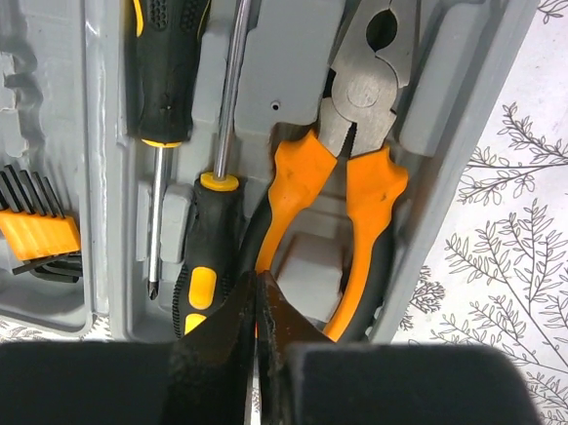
Of the orange-handled pliers near (371, 64) or the black-and-yellow screwdriver near (170, 17), which one would someone be wrong to call the one on the right in this photo?
=> The black-and-yellow screwdriver
If a spotlight crossed the photo starting at the left edge, would it light the orange-handled pliers near (371, 64) after or before lighting the centre?
=> After
